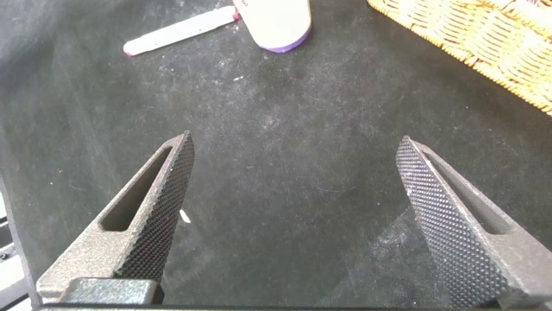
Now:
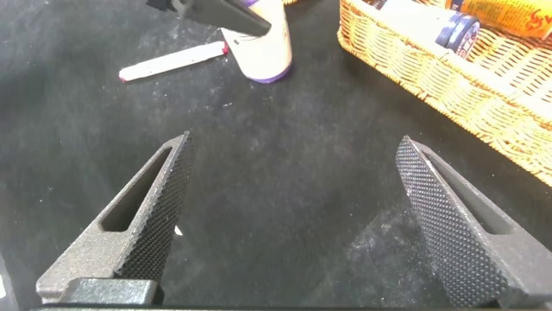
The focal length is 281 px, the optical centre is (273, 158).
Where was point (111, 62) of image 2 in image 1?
[116, 36]
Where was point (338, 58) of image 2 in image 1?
[366, 19]
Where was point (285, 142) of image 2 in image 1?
[303, 119]
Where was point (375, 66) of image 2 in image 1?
[411, 26]
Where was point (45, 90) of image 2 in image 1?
[52, 67]
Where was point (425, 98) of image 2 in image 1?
[474, 64]
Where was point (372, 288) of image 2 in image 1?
[402, 290]
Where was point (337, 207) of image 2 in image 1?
[362, 195]
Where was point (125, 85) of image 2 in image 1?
[131, 60]
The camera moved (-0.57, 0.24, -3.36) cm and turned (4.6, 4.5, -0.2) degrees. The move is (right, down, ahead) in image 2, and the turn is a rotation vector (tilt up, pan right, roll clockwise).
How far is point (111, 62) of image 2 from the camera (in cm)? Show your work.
In image 1: (116, 36)
Lens distortion: small
Without the rotation = (116, 36) rotated by (-4.6, -4.5, 0.2) degrees = (92, 56)
Shift in x = 92 - 111 = -19 px
Pixels from centre = 92 - 273 = -181 px
Depth = (focal length * move right - pixels from centre * move ahead) / shift = (281 * (-0.57) - (-181) * (-3.36)) / (-19) = (-160.17 - 608.16) / (-19) = -768.33 / (-19) = 40.4 cm
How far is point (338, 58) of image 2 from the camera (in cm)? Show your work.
In image 1: (366, 19)
Lens distortion: small
Without the rotation = (366, 19) rotated by (-4.6, -4.5, 0.2) degrees = (340, 49)
Shift in y = 49 - 58 = -9 px, too small to triangulate
Depth by eye ~ 31.8 cm
